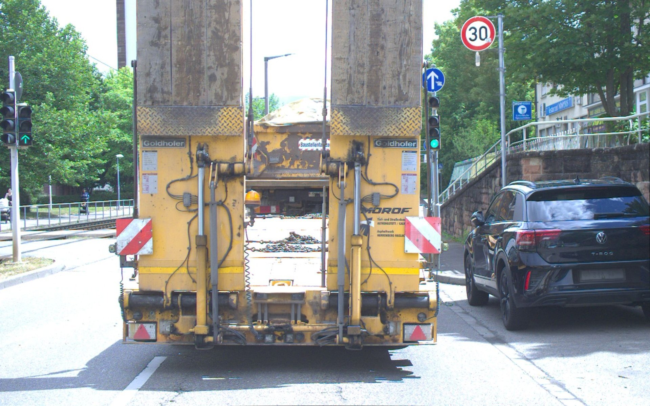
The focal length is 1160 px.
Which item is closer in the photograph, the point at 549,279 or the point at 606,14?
the point at 549,279

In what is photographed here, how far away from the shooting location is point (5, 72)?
62160mm

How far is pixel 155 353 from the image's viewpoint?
9532mm

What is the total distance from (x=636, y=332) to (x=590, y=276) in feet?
2.71

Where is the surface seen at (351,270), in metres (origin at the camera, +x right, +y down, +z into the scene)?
(0.22, 0.54, 8.90)

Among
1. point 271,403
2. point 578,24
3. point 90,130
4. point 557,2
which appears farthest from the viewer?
point 90,130

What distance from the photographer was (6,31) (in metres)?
62.0

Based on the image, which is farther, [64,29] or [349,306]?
[64,29]

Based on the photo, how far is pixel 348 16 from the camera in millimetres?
8911

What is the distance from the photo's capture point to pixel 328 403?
27.2ft

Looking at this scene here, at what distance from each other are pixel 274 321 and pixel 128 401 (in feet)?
4.80

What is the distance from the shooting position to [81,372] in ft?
31.3

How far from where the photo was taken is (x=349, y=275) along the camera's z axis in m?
8.90

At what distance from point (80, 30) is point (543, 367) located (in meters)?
58.3

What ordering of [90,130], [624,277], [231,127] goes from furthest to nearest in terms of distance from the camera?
[90,130]
[624,277]
[231,127]

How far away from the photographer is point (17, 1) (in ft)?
205

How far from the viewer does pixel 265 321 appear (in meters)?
9.30

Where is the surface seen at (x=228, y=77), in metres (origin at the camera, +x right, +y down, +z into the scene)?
(-0.72, -0.92, 8.87)

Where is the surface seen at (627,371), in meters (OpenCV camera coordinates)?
(2.51, 1.41, 9.55)

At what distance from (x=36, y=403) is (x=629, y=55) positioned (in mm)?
16495

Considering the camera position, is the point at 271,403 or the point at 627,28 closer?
the point at 271,403

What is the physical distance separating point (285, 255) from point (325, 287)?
1.99 m

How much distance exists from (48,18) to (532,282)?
179 feet
